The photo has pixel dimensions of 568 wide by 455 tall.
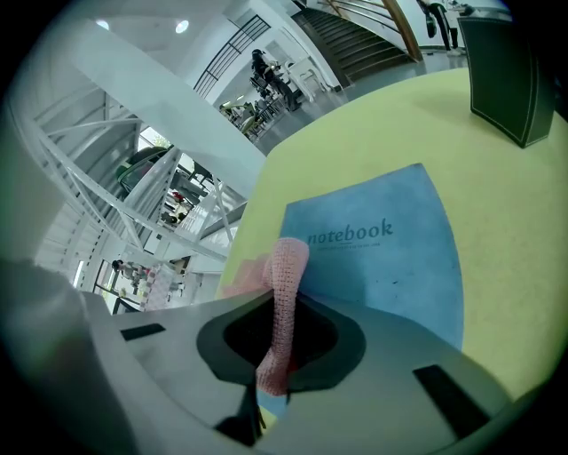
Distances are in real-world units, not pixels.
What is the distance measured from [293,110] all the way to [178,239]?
3.162 m

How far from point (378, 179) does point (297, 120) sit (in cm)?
234.4

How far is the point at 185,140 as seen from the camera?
56.2 centimetres

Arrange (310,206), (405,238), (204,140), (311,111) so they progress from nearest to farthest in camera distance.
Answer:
1. (405,238)
2. (310,206)
3. (204,140)
4. (311,111)

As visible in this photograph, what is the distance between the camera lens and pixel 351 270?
3.46 inches

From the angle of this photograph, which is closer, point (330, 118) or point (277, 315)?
point (277, 315)

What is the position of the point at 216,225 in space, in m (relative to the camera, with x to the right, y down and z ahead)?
(-0.973, 0.028, 1.763)

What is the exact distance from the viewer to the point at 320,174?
0.574 ft

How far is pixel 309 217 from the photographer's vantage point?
0.138 meters

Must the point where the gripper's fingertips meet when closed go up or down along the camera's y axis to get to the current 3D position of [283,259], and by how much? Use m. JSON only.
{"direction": "up", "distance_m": 0.025}

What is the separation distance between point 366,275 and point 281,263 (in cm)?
6.1

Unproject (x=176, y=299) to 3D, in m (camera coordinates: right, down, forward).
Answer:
(-2.088, 1.462, 1.944)

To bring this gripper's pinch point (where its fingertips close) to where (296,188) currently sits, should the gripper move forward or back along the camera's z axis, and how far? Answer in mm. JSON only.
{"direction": "forward", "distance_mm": 88}

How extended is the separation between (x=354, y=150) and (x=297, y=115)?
260.7 centimetres

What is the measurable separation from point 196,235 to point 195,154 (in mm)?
464

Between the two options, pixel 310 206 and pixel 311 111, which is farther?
pixel 311 111

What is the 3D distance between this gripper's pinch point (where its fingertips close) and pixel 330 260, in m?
0.049

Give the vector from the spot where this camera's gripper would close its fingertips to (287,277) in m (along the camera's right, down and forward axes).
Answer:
(0.009, -0.013, -0.011)

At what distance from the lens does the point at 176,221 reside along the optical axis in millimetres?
4053

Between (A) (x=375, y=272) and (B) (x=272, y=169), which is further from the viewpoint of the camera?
(B) (x=272, y=169)

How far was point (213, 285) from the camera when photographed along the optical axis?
153.3 centimetres

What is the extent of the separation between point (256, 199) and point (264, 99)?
523.4cm

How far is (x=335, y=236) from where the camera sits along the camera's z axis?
0.108 meters

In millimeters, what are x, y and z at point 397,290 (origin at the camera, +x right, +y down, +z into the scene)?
(67, 40, 63)

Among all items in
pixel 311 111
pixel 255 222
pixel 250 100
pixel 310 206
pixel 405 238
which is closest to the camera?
pixel 405 238

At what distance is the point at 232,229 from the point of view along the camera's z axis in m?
1.434

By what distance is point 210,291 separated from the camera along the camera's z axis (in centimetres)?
152.3
